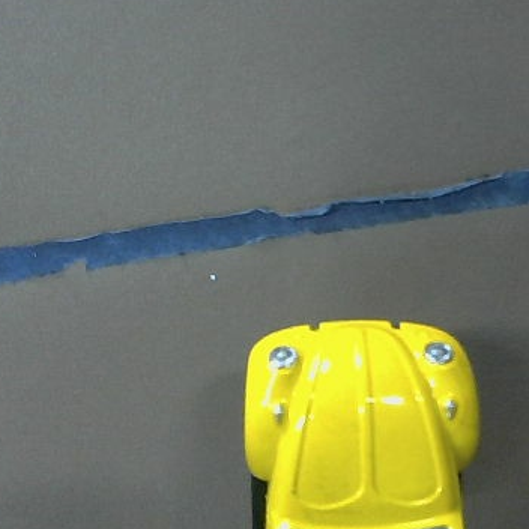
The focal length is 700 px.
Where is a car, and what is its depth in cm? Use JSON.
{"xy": [362, 421], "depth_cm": 13.3}
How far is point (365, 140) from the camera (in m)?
0.193
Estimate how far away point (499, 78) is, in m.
0.193
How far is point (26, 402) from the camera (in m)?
0.193
